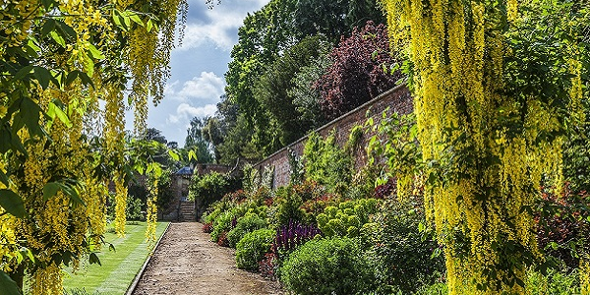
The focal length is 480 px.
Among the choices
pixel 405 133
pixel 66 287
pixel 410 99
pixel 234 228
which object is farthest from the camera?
pixel 234 228

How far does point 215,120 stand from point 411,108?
44.6 meters

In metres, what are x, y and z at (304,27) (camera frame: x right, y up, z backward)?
(0.51, 6.61, -26.52)

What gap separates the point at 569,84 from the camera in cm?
300

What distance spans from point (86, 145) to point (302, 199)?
9453mm

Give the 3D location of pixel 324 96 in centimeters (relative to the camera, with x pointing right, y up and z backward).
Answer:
(117, 197, -1877)

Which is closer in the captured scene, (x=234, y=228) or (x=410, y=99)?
(x=410, y=99)

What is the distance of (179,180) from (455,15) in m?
33.0

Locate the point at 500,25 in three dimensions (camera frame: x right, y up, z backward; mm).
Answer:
(1283, 766, -3023)

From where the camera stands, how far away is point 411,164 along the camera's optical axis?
3.51 m

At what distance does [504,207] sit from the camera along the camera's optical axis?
3.09 meters

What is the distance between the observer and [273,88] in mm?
24594

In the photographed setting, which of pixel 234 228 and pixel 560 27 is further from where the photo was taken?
pixel 234 228

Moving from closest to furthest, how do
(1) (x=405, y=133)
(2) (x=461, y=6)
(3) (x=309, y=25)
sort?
(2) (x=461, y=6) → (1) (x=405, y=133) → (3) (x=309, y=25)

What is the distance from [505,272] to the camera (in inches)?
121

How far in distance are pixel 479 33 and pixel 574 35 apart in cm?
65

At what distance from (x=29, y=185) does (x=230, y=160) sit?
37.2m

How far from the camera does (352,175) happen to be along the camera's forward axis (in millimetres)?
11680

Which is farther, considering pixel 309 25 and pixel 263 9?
pixel 263 9

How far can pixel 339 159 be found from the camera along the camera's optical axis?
1258 cm

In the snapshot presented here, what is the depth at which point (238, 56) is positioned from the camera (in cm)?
3288

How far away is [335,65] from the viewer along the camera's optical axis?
17.6 meters

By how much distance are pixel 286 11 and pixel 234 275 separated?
21.1 metres
